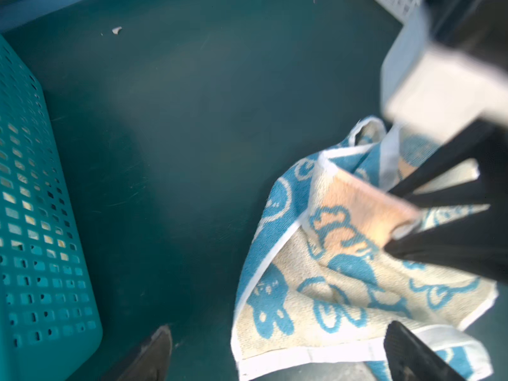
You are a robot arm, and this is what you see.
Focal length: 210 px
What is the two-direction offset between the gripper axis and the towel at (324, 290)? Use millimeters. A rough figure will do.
Shift 41 mm to the right and 50 mm down.
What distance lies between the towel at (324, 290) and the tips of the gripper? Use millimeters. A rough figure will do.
My estimate: 95 mm.
